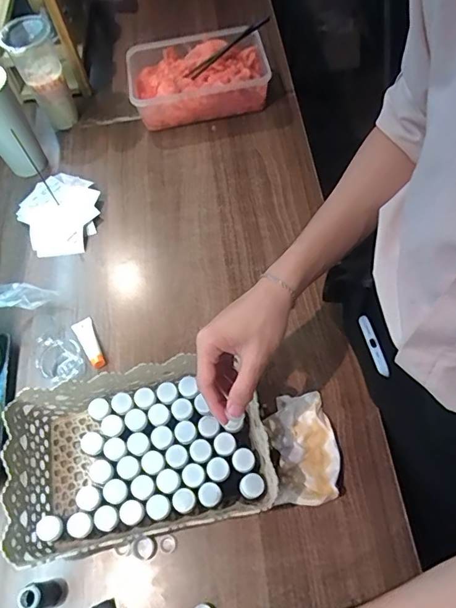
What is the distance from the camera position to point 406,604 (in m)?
0.40

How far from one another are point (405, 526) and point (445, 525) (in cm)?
12.7

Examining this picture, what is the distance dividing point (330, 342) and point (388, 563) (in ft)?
0.91

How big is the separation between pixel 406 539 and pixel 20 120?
0.83 metres

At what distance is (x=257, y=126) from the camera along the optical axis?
34.75 inches

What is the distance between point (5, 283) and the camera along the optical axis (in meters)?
0.74

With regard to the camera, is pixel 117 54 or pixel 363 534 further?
pixel 117 54

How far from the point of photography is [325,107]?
2.17 meters

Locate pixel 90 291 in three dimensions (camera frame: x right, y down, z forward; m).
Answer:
(-0.215, -0.019, 0.732)

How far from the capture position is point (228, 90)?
84.1 centimetres

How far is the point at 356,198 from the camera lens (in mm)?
489

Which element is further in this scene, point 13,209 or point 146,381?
point 13,209

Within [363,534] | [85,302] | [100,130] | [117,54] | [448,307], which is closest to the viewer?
[448,307]

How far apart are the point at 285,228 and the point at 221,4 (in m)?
0.70

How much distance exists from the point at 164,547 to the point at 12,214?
1.930 ft

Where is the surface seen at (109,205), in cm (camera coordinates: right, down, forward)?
(-20.6, -17.1, 81.3)

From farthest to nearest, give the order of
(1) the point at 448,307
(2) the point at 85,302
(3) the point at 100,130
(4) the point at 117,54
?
(4) the point at 117,54 > (3) the point at 100,130 > (2) the point at 85,302 > (1) the point at 448,307

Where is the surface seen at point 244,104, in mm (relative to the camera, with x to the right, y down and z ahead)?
(31, -376, 881)

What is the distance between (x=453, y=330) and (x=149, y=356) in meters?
0.43

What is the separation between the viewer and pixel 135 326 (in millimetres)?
704

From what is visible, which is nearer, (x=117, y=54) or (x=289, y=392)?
(x=289, y=392)

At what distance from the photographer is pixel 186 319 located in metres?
0.70

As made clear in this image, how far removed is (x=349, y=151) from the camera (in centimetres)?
222.3
